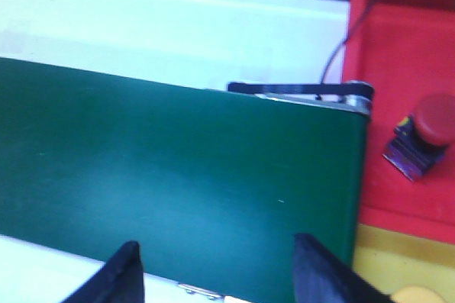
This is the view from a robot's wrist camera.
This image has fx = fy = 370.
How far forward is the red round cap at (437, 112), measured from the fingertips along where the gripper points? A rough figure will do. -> ~16 centimeters
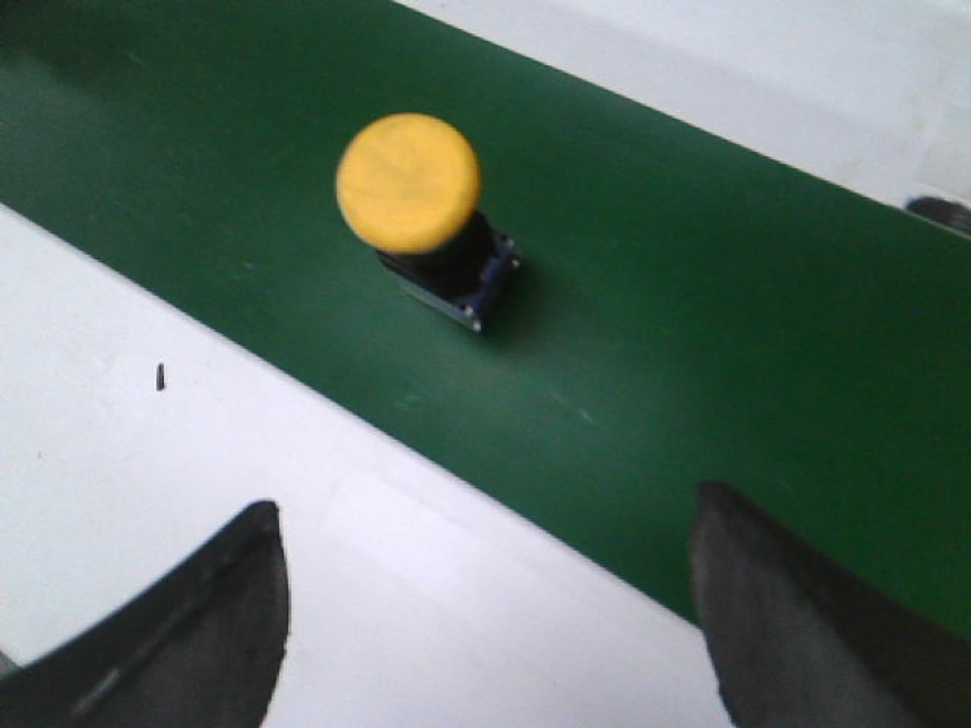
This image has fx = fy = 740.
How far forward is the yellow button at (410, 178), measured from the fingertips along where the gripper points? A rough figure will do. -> ~8 centimeters
